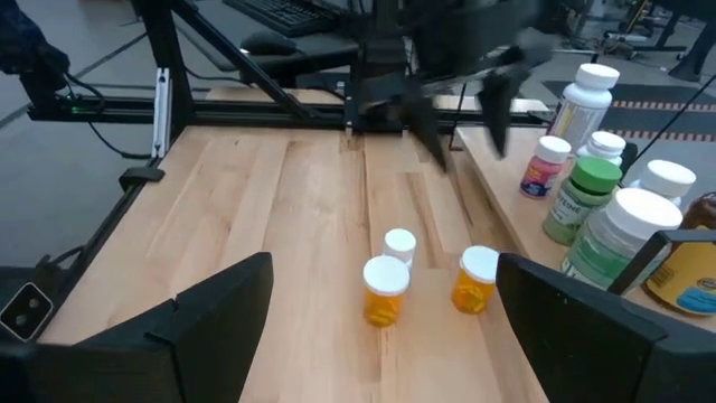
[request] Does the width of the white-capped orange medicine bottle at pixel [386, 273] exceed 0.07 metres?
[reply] no
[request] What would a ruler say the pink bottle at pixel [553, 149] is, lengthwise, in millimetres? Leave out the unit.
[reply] 85
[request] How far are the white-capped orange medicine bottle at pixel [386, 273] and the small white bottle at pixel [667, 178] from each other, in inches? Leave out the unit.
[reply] 12
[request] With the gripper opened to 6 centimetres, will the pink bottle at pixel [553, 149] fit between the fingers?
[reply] yes
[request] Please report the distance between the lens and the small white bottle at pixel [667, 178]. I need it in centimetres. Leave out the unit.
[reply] 38
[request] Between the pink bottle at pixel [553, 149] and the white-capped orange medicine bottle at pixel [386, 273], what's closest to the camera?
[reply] white-capped orange medicine bottle
